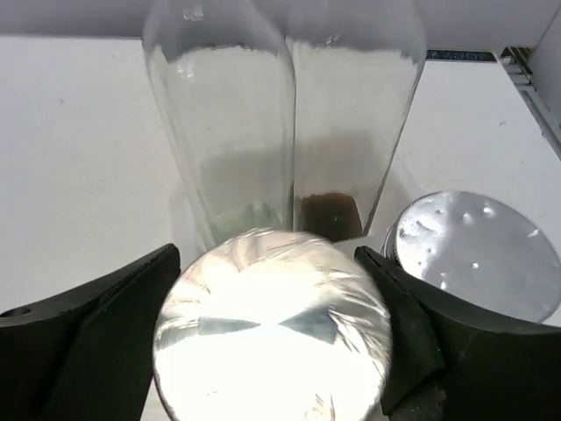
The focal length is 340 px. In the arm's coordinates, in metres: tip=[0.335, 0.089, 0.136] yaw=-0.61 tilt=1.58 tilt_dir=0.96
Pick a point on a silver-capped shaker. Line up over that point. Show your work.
Silver-capped shaker: at (272, 329)
Going straight down, the gripper lands at: (276, 350)
Gap right in the picture ≈ 0.006 m
Gap up in the picture ≈ -0.050 m (measured parallel to the ground, though from here the point appears above the landing spot)
Picture right, in the arm's axes = (cos(yaw), sin(yaw)) = (cos(-0.61), sin(-0.61)) = (0.820, -0.573)
Picture up, in the arm's axes = (-sin(yaw), cos(yaw)) = (0.573, 0.820)
Move = gap right · picture right + gap up · picture up = 0.006 · (0.820, -0.573) + (-0.050) · (0.573, 0.820) = (-0.024, -0.044) m
Goal = tip + move = (0.335, 0.089) + (-0.024, -0.044) = (0.311, 0.045) m
Distance to move = √((-0.024)² + (-0.044)²) = 0.050 m
Lined up before moving (within 0.02 m)? 0.050 ≥ 0.02, so no
